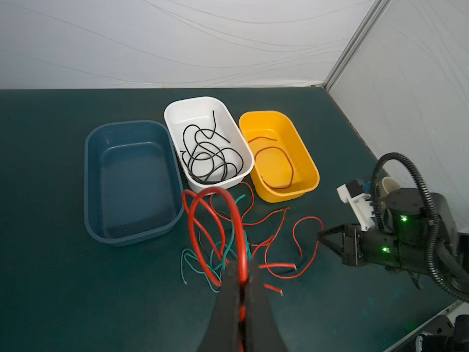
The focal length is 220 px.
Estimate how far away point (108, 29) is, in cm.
51.7
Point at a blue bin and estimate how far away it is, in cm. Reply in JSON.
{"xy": [132, 180], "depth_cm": 47.6}
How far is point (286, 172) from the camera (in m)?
0.600
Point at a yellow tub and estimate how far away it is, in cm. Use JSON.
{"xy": [268, 130], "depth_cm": 66.5}
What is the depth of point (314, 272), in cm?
46.6
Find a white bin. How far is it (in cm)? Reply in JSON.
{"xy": [191, 111], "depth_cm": 59.6}
